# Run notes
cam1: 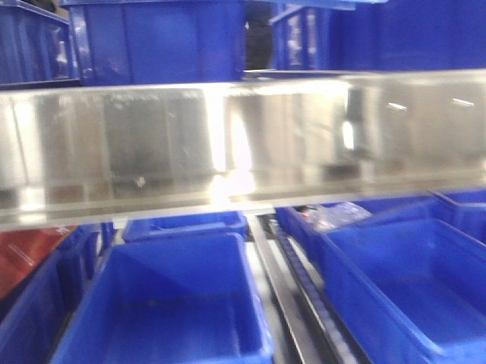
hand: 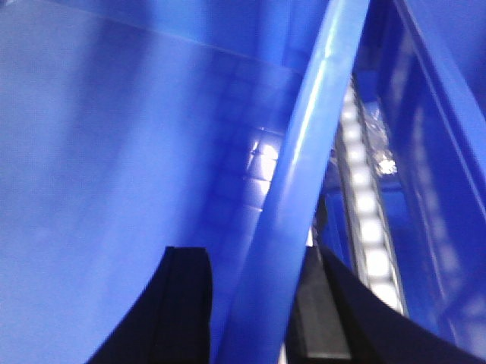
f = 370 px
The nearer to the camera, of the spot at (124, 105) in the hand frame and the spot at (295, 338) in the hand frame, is the spot at (295, 338) in the hand frame.
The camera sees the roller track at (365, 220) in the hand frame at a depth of 418 mm.
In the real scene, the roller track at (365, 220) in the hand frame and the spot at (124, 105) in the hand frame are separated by 278 mm, point to point.
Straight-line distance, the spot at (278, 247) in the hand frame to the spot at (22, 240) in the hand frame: 225 mm.
